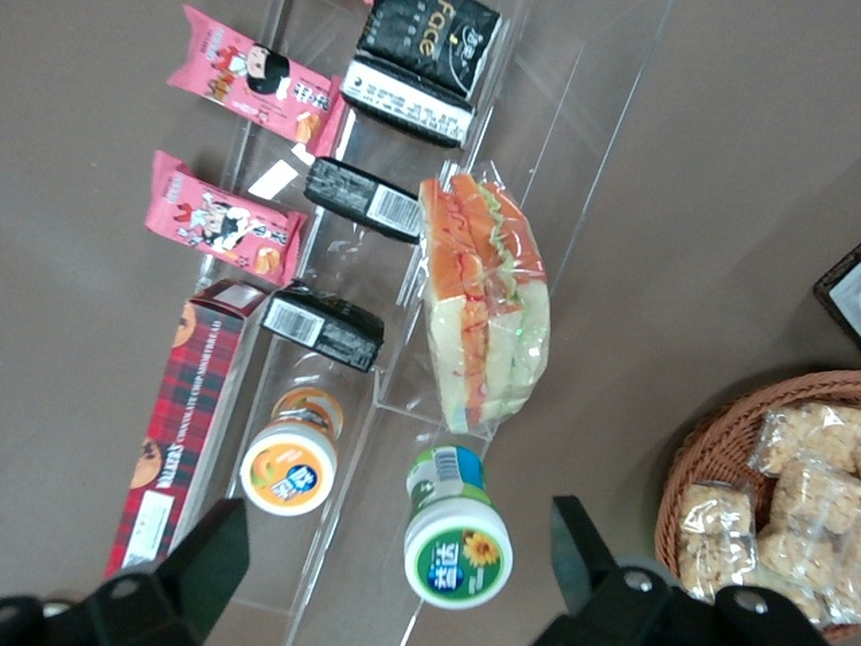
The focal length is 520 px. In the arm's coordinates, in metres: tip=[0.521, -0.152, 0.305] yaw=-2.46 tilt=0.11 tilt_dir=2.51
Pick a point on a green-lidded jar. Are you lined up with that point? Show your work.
Green-lidded jar: pixel (459, 541)
Spot straight below the gripper: (416, 301)
Offset right in the picture ≈ 0.022 m
Offset up in the picture ≈ -0.077 m
Picture right, in the arm's axes = (cos(yaw), sin(yaw)) = (cos(-2.46), sin(-2.46)) = (-0.777, -0.630)
Picture up, in the arm's axes = (-sin(yaw), cos(yaw)) = (0.630, -0.777)
Move = offset right × picture right + offset up × picture up = 0.022 × (-0.777, -0.630) + (-0.077) × (0.630, -0.777) = (-0.066, 0.046) m
Goal = tip + move = (0.521, -0.152) + (-0.066, 0.046) = (0.455, -0.106) m
Length of the move = √((-0.066)² + 0.046²) = 0.080 m
Lined up (within 0.02 m)? 0.080 ≥ 0.02, so no
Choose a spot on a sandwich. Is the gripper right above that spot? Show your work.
Sandwich: pixel (484, 315)
Spot straight below the gripper: (416, 301)
Offset right in the picture ≈ 0.032 m
Offset up in the picture ≈ 0.042 m (measured parallel to the ground, though from here the point appears below the landing spot)
Picture right, in the arm's axes = (cos(yaw), sin(yaw)) = (cos(-2.46), sin(-2.46)) = (-0.777, -0.630)
Picture up, in the arm's axes = (-sin(yaw), cos(yaw)) = (0.630, -0.777)
Move = offset right × picture right + offset up × picture up = 0.032 × (-0.777, -0.630) + 0.042 × (0.630, -0.777) = (0.002, -0.053) m
Goal = tip + move = (0.521, -0.152) + (0.002, -0.053) = (0.523, -0.205) m
Length of the move = √(0.002² + (-0.053)²) = 0.053 m
Lined up (within 0.02 m)? 0.053 ≥ 0.02, so no
